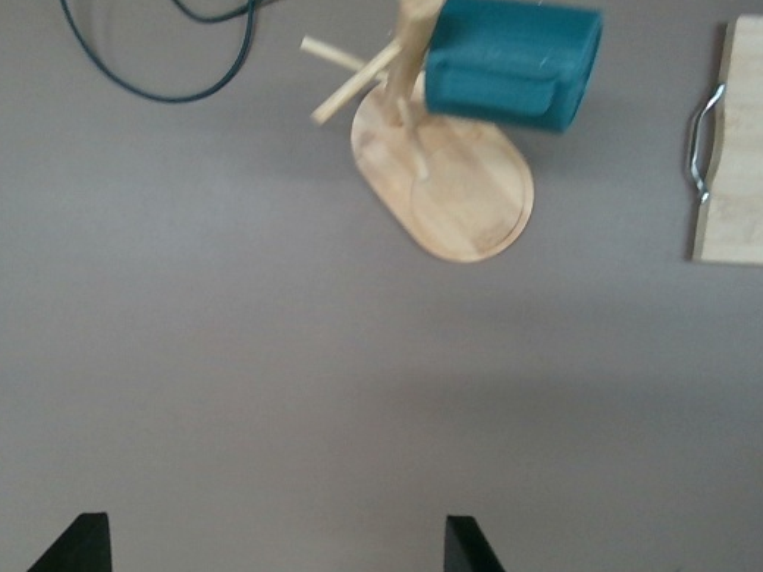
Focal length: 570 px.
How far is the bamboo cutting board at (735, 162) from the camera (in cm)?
55.8
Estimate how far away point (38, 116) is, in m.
0.634
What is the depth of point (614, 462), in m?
0.642
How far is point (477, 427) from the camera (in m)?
0.648
